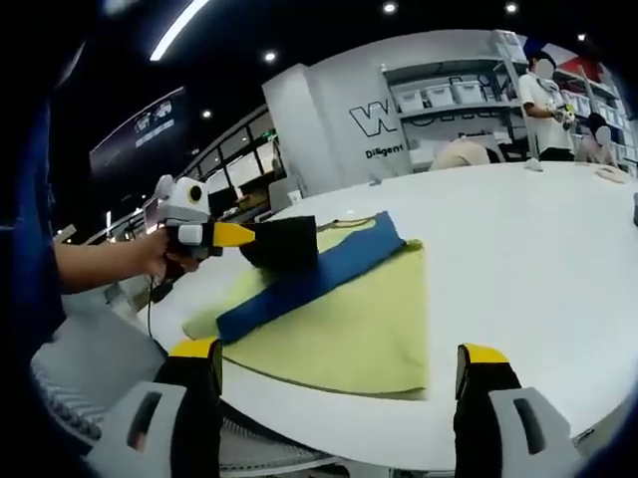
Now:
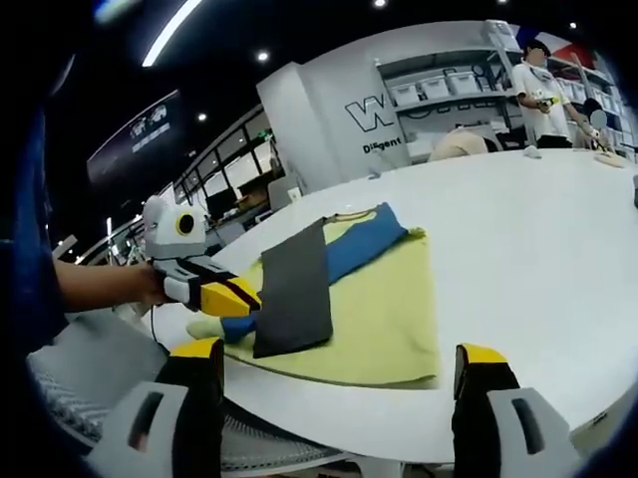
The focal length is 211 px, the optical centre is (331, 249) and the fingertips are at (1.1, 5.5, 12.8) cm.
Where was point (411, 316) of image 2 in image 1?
[404, 328]
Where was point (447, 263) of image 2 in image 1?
[442, 277]
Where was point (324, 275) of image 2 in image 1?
[320, 282]
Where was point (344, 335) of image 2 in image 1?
[339, 342]
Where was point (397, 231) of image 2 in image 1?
[395, 242]
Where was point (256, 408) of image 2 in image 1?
[252, 412]
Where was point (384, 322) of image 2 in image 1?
[378, 332]
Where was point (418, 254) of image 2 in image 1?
[414, 266]
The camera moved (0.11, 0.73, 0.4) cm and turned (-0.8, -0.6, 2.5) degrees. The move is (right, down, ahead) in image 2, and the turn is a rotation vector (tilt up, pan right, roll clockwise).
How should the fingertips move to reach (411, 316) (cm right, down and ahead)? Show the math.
Same point in image 1: (404, 328)
Lens distortion: small
Without the rotation = (404, 328) rotated by (0.8, 0.6, -2.5) degrees = (409, 322)
Disparity in y = 322 − 316 = 6 px, too small to triangulate
Depth ≈ 17.7 cm
Right of the camera ≈ 7.3 cm
Down from the camera ≈ 6.2 cm
From the fingertips = (right, down, depth) − fingertips = (7.3, 6.2, 17.7) − (1.1, 5.5, 12.8) = (6.2, 0.7, 4.9) cm
Between the fingers? no
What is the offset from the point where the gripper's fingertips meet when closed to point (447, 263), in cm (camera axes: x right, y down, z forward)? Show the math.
Same point in image 1: (442, 277)
Lens distortion: too large to triangulate
Depth ≈ 22.7 cm
Right of the camera ≈ 13.9 cm
Down from the camera ≈ 1.7 cm
From the fingertips = (right, down, depth) − fingertips = (13.9, 1.7, 22.7) − (1.1, 5.5, 12.8) = (12.8, -3.8, 9.9) cm
Between the fingers? no
